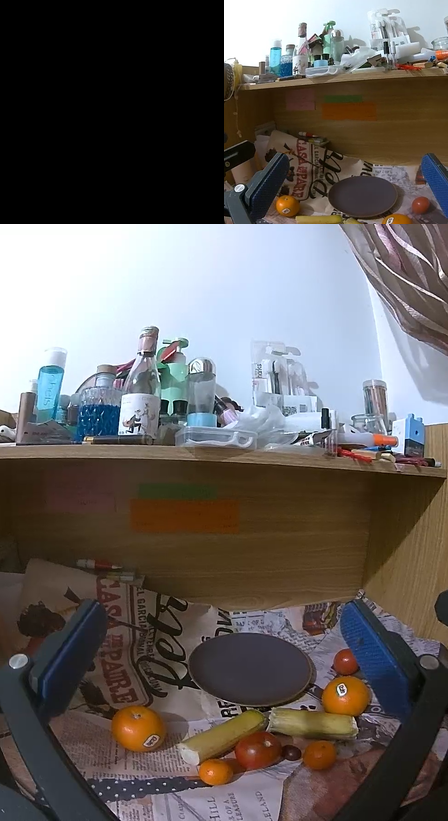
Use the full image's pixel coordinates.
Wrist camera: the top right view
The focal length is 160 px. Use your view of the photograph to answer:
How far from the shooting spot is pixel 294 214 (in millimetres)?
322

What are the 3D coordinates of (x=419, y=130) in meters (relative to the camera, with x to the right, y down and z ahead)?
(0.278, 0.062, 0.470)

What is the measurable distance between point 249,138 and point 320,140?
290 mm

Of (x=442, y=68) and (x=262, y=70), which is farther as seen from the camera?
(x=262, y=70)

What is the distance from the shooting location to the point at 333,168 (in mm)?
520

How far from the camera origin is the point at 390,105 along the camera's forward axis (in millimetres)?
499

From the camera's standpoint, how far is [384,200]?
1.183 feet

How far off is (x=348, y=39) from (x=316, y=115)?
1.036 ft

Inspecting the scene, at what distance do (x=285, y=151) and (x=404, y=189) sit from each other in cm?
42.4

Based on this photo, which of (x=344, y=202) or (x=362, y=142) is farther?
(x=362, y=142)

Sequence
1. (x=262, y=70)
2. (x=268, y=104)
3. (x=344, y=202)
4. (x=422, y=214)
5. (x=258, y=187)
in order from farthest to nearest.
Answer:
(x=268, y=104) > (x=262, y=70) > (x=344, y=202) > (x=422, y=214) > (x=258, y=187)

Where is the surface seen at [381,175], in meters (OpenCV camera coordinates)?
(0.158, 0.231, 0.512)

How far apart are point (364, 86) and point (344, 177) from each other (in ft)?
1.066

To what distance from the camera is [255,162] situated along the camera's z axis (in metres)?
0.514

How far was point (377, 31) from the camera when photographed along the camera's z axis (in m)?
0.433

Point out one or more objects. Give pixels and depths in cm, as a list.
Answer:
- dark brown plate [362,196]: 40.1 cm

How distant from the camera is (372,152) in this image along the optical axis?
54.7 centimetres

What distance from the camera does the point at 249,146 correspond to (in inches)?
5.43
